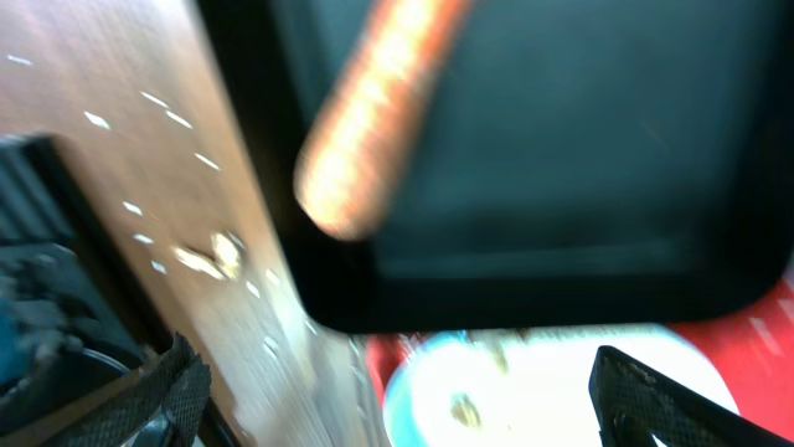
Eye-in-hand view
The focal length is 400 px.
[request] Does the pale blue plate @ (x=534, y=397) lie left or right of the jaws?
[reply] Right, no doubt.
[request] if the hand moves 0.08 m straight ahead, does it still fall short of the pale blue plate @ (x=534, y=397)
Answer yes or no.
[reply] Yes.
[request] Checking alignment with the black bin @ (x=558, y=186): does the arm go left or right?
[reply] From what I can see, right.
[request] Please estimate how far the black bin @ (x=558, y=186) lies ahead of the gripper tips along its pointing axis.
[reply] Something like 98 mm.
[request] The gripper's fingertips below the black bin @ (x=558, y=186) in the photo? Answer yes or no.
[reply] Yes.
